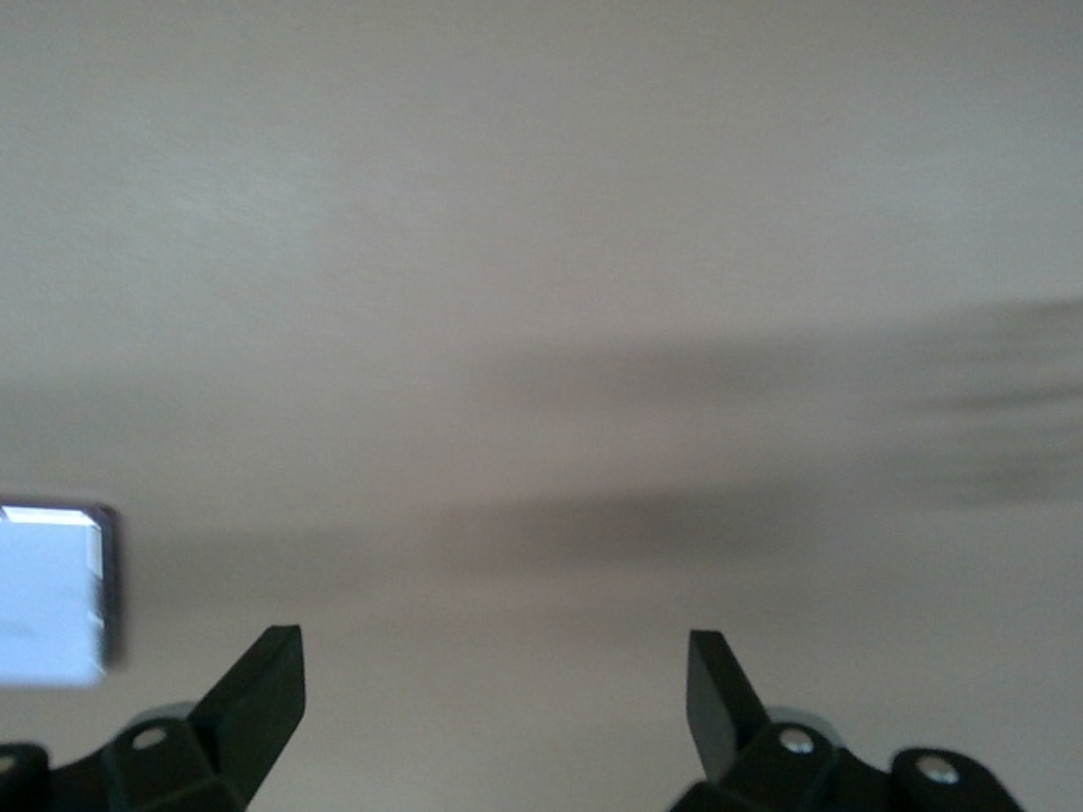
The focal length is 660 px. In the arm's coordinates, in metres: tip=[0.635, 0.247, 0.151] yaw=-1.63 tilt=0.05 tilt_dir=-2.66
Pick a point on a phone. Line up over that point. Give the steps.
Phone: at (56, 594)
Going straight down, the gripper lands at: (512, 482)
Offset right in the picture ≈ -0.221 m
Offset up in the picture ≈ -0.050 m
Picture right, in the arm's axes = (cos(yaw), sin(yaw)) = (cos(-1.63), sin(-1.63)) = (-0.059, -0.998)
Picture up, in the arm's axes = (-sin(yaw), cos(yaw)) = (0.998, -0.059)
Move = offset right * picture right + offset up * picture up = -0.221 * (-0.059, -0.998) + (-0.050) * (0.998, -0.059) = (-0.037, 0.224) m
Goal = tip + move = (0.635, 0.247) + (-0.037, 0.224) = (0.598, 0.471) m
Distance to move = sqrt((-0.037)^2 + 0.224^2) = 0.227 m
Already lined up (within 0.02 m)? 0.227 >= 0.02, so no
